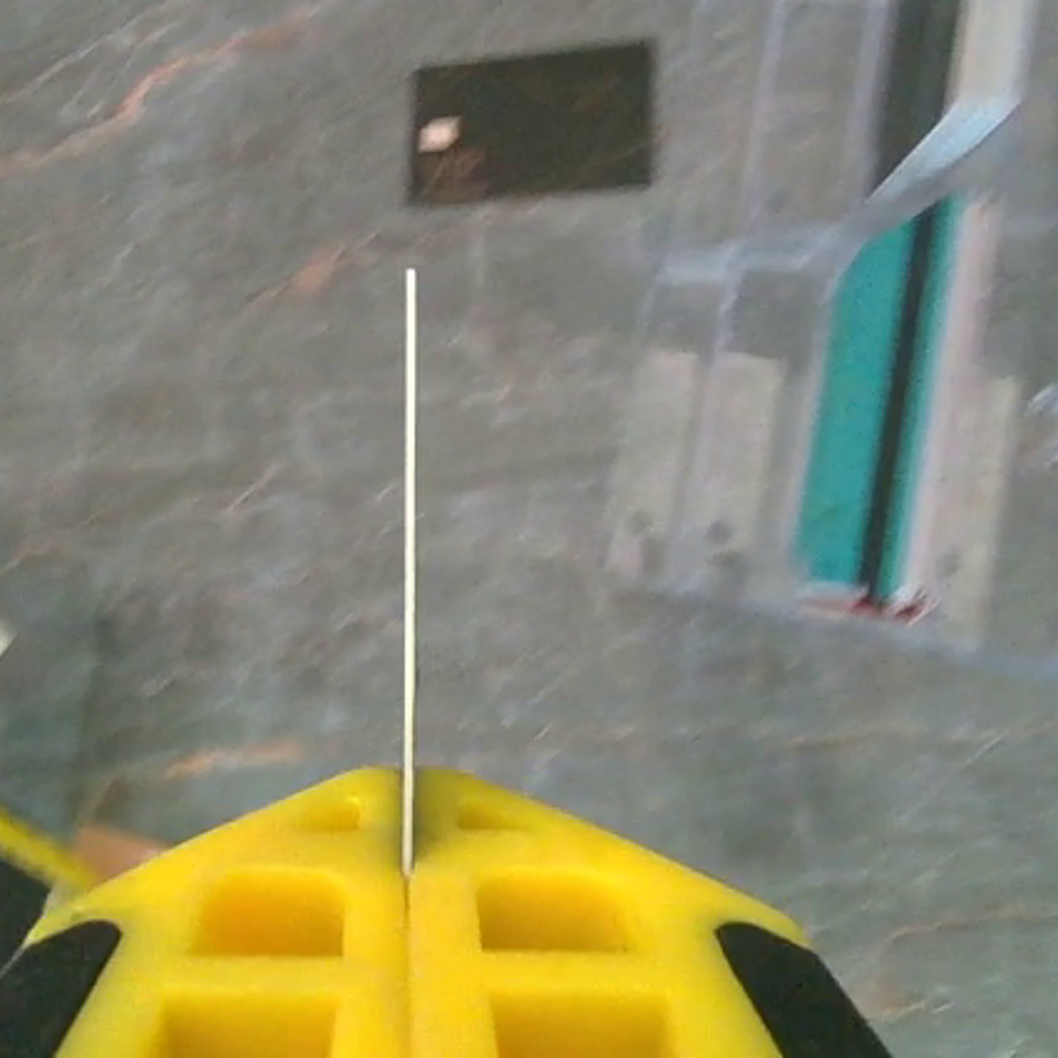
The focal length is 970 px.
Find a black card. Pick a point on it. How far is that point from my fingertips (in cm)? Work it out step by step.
Where the fingertips would meet: pixel (418, 819), depth ≈ 9.3 cm
Black card: pixel (557, 120), depth ≈ 33.2 cm
Forward = object depth - fingertip depth = 33.2 - 9.3 = 23.9 cm
Right of the fingertips ≈ 4.9 cm
Down from the fingertips ≈ -14.9 cm
Straight-line distance = √(forward² + right² + down²) = √(23.9² + 4.9² + (-14.9)²) = 28.6 cm
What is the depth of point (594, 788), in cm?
29.9
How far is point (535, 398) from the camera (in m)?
0.321
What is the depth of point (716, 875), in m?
0.285
